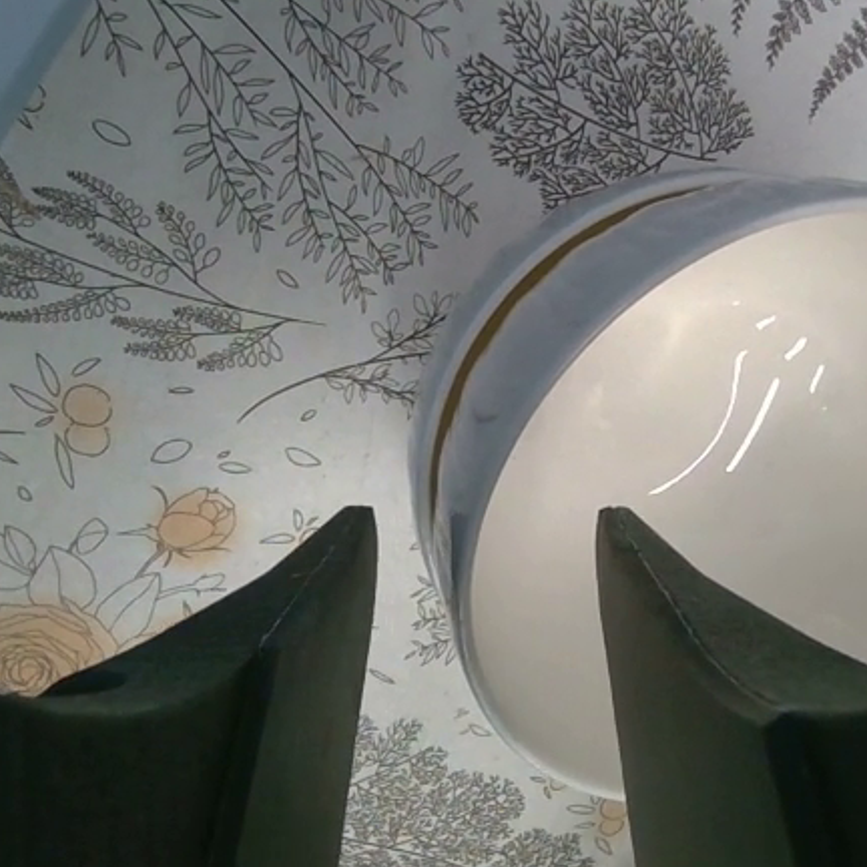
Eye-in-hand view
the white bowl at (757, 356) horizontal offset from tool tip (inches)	2 right
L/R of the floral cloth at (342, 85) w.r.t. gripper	left
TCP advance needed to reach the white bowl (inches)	2
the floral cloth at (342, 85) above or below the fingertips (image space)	above
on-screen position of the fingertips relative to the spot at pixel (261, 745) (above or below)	above
